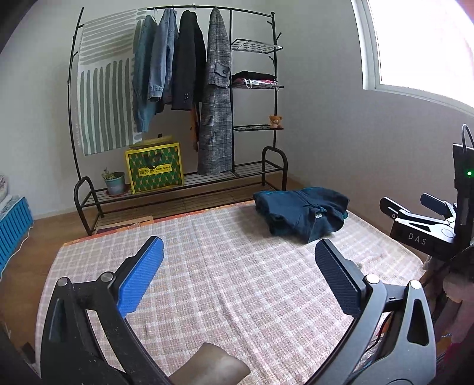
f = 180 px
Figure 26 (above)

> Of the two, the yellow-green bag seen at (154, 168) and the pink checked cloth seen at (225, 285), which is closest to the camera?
The pink checked cloth.
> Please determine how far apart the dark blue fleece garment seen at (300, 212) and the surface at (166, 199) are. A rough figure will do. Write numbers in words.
Forty-five inches.
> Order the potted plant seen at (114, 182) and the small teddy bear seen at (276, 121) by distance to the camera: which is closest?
The potted plant.
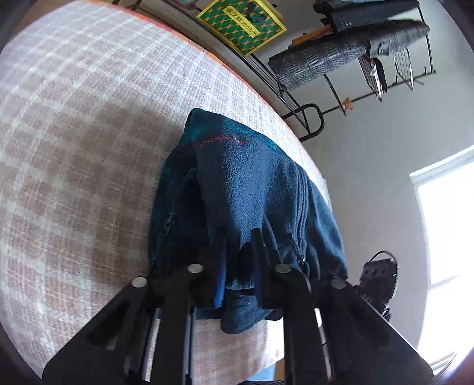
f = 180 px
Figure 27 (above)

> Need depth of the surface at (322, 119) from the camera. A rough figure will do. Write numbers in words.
Forty-five inches.
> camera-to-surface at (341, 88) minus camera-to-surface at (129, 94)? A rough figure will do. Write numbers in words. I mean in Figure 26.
Eight inches.
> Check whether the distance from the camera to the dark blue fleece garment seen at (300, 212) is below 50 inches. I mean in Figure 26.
Yes.
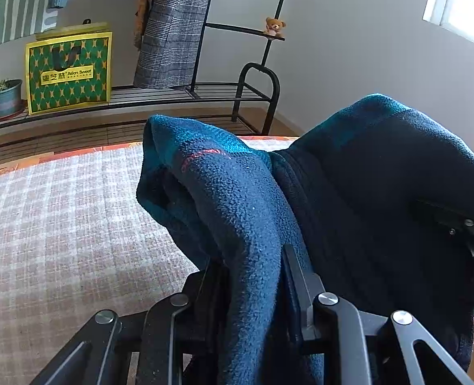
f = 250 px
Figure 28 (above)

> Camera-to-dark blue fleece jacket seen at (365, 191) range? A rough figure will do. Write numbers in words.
Six inches.
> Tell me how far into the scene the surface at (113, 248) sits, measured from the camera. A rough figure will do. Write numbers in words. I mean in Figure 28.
Eleven inches.
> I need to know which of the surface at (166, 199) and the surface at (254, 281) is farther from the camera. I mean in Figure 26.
The surface at (166, 199).
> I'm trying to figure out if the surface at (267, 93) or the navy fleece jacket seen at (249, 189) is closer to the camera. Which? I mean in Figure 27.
The navy fleece jacket seen at (249, 189).
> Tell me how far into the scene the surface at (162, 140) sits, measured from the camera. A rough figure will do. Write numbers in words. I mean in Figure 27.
Eight inches.
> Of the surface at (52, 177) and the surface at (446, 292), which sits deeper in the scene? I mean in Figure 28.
The surface at (52, 177).
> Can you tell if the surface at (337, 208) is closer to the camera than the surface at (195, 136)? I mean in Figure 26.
Yes.
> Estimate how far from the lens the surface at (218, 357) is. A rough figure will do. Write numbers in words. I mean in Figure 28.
Three inches.
